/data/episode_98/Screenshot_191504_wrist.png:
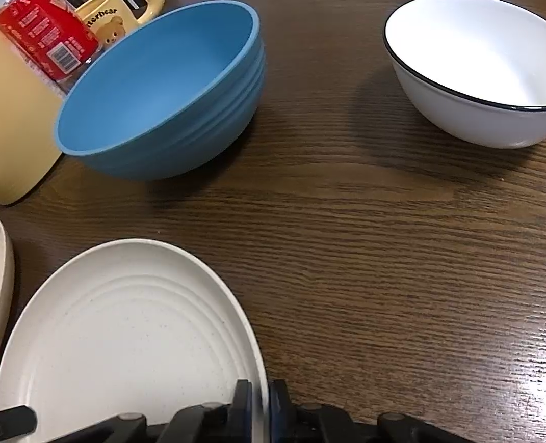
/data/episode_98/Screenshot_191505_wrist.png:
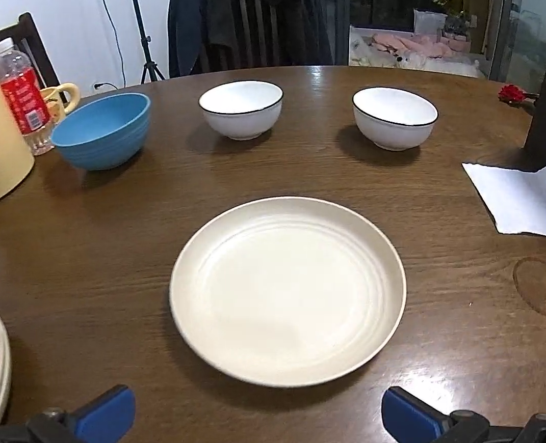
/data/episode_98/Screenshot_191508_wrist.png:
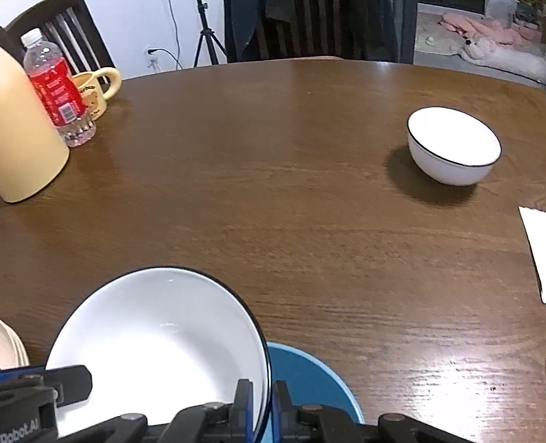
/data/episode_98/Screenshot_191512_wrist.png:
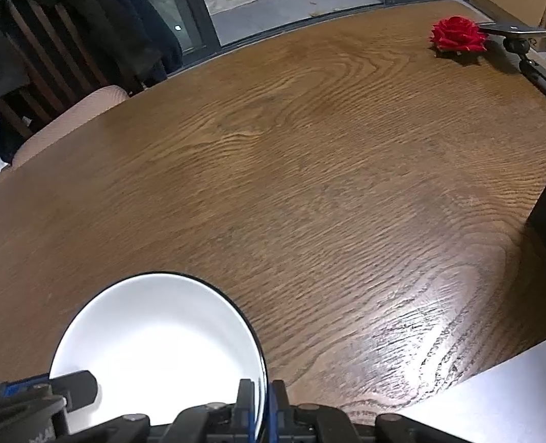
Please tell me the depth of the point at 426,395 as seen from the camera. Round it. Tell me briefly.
Maybe 18 cm.
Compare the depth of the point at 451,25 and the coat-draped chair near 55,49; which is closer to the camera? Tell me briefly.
Pretty sure it's the point at 451,25.
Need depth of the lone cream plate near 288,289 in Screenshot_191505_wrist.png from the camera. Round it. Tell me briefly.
Roughly 33 cm.
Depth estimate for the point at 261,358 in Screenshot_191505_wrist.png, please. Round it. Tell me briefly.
Looks like 28 cm.
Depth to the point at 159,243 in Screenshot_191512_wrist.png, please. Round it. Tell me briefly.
Maybe 26 cm.
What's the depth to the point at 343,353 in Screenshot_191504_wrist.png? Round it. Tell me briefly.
17 cm.
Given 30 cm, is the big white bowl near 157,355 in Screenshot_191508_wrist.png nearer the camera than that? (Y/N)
Y
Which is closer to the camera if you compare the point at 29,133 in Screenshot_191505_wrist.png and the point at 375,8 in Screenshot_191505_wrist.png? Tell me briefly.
Should be the point at 29,133 in Screenshot_191505_wrist.png.
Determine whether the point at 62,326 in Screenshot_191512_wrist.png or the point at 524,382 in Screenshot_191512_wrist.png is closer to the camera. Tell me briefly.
Pretty sure it's the point at 524,382 in Screenshot_191512_wrist.png.
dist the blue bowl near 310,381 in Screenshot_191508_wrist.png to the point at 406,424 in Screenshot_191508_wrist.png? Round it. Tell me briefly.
About 17 cm.
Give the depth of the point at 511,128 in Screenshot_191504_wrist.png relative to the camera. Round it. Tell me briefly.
About 16 cm from the camera.
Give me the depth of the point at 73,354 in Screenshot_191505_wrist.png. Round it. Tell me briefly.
Maybe 30 cm.
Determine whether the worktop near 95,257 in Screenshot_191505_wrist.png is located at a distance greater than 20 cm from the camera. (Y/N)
Y
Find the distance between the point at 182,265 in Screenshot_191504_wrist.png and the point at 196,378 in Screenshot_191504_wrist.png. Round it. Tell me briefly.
Close to 5 cm.
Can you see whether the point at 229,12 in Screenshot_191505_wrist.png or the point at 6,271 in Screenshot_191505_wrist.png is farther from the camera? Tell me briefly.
The more distant is the point at 229,12 in Screenshot_191505_wrist.png.
